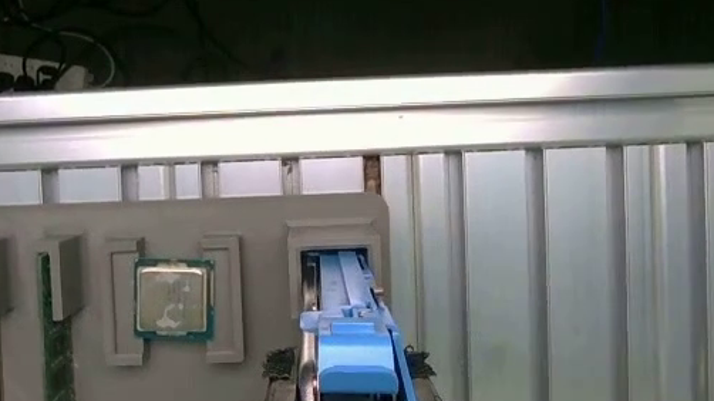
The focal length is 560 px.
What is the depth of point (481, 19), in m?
1.077
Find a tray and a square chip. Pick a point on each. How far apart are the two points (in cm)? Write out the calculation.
Tray: pixel (241, 221), depth ≈ 26.7 cm
Square chip: pixel (171, 299), depth ≈ 25.6 cm
Difference across the image ≈ 4.6 cm
Depth difference = 26.7 - 25.6 = 1.1 cm
Straight-line distance = √(difference across the image² + depth difference²) = √(4.6² + 1.1²) = 4.7 cm
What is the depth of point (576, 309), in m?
0.275
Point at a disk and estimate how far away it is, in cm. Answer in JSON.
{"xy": [356, 354], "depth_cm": 12.8}
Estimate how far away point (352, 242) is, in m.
0.241
